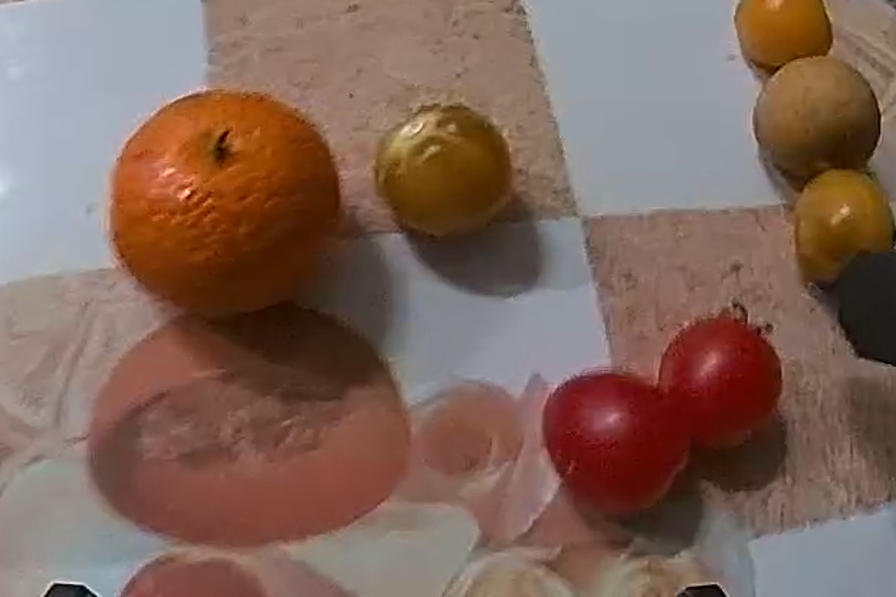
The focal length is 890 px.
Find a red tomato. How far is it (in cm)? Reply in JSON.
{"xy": [610, 433], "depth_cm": 13.3}
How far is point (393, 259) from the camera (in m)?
0.155
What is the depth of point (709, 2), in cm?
18.0
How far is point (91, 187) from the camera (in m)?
0.153
